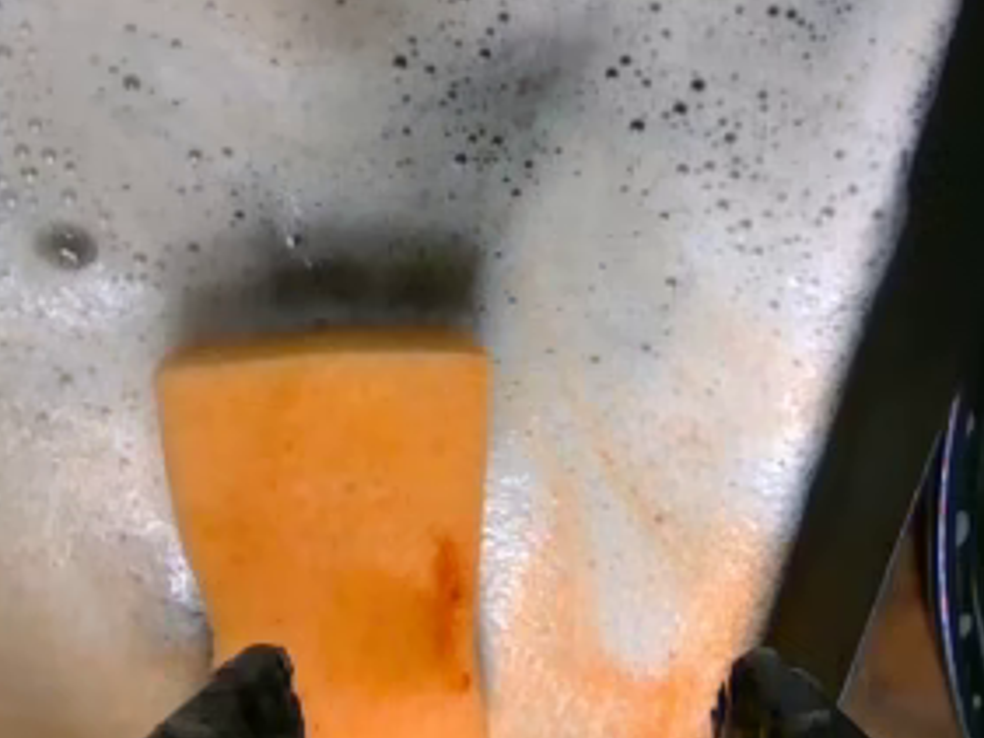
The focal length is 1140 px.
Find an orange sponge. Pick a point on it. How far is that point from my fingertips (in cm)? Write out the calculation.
Where the fingertips would meet: at (496, 709), depth ≈ 9.5 cm
Orange sponge: at (330, 554), depth ≈ 19.9 cm
Ahead = object depth − fingertip depth = 19.9 − 9.5 = 10.4 cm
Right of the fingertips ≈ -3.0 cm
Down from the fingertips ≈ 1.0 cm
Distance = √(ahead² + right² + down²) = √(10.4² + (-3.0)² + 1.0²) = 10.9 cm
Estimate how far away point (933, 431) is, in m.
0.232
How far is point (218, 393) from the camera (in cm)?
19.0
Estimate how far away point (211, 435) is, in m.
0.192
